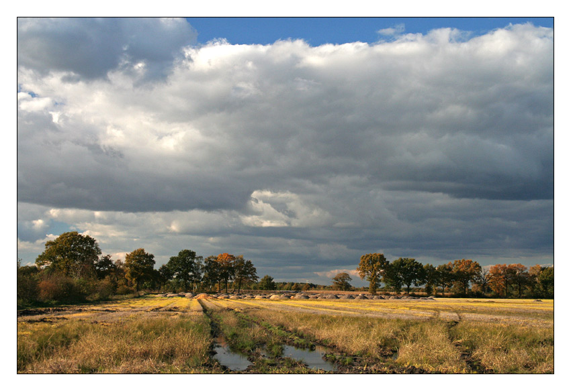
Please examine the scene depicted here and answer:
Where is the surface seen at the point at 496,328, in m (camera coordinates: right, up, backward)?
(17.07, -10.75, -28.84)

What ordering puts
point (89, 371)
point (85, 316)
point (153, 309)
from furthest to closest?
point (153, 309), point (85, 316), point (89, 371)

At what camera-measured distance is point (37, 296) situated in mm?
50469

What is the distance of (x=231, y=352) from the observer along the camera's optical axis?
2483 cm

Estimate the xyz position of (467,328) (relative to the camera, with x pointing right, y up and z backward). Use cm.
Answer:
(1539, -1127, -3023)

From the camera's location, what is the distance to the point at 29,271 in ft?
181

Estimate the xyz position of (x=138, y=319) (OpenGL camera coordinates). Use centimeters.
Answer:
(-1335, -1130, -3247)

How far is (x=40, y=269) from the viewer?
255 feet

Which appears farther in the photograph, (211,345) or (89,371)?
(211,345)

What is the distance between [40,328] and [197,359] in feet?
41.9

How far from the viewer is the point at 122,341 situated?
21.5 metres

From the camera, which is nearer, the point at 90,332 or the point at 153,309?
the point at 90,332

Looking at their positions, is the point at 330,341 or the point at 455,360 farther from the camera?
the point at 330,341

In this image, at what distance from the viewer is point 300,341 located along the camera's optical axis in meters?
28.0

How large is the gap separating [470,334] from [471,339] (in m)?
1.31

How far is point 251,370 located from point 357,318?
22103mm

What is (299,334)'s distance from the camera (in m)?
31.5

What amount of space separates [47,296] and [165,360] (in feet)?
146

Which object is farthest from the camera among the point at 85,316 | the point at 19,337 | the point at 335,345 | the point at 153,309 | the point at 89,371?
the point at 153,309

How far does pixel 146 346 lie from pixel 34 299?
127ft

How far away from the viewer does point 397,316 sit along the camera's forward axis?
4159 cm

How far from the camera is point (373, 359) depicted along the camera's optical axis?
21.9 metres

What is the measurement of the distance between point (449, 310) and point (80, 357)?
174ft
